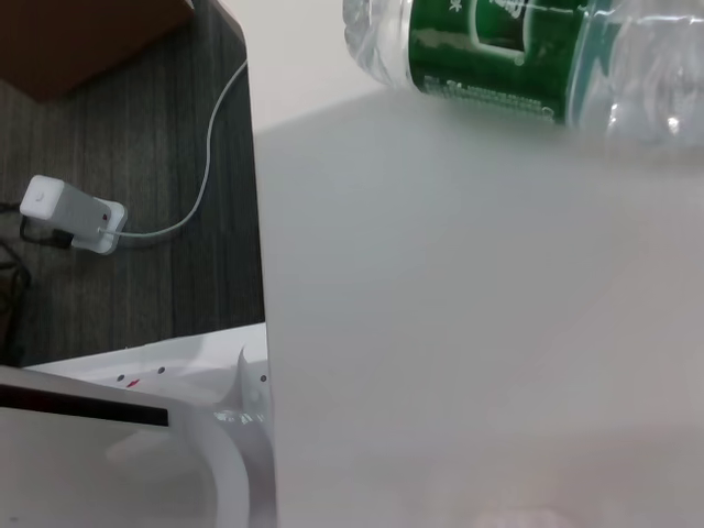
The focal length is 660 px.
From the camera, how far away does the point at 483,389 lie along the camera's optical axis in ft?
0.739

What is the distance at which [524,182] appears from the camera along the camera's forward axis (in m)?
0.242

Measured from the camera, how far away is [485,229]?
0.241 m

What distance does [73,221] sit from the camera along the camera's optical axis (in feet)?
3.751

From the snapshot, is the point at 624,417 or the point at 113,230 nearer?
the point at 624,417

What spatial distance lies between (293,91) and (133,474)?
393 millimetres

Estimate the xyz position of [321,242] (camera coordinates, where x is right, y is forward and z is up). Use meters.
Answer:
(-0.015, 0.259, 0.009)

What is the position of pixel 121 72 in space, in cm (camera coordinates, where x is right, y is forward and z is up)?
(-47.0, 132.9, 38.3)

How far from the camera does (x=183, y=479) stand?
614 mm

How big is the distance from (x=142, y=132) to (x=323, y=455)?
1157 mm

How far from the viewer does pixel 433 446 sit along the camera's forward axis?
22.5cm

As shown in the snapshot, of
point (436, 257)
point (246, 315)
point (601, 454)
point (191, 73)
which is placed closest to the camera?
point (601, 454)

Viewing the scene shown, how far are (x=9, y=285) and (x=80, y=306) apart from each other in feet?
0.564

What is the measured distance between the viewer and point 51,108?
1368 millimetres

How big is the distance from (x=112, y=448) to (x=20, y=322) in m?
0.840

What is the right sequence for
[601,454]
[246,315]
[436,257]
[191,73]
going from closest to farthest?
[601,454]
[436,257]
[246,315]
[191,73]

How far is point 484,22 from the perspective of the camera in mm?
204

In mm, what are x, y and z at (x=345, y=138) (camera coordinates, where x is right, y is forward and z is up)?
(-5, 268, 51)

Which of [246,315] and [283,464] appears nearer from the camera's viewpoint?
[283,464]

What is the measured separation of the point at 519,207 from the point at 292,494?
0.130 metres

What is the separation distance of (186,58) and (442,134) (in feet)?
3.747

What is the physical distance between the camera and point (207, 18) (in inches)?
50.94

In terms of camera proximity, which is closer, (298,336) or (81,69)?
(298,336)
